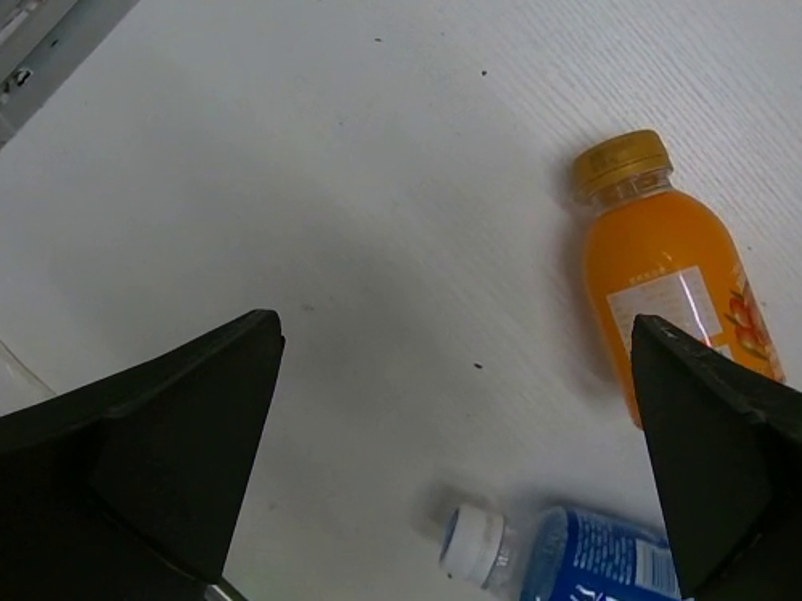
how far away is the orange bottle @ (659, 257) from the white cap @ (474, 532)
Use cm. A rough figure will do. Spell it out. fifteen centimetres
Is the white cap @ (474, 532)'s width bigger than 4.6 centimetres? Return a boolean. false
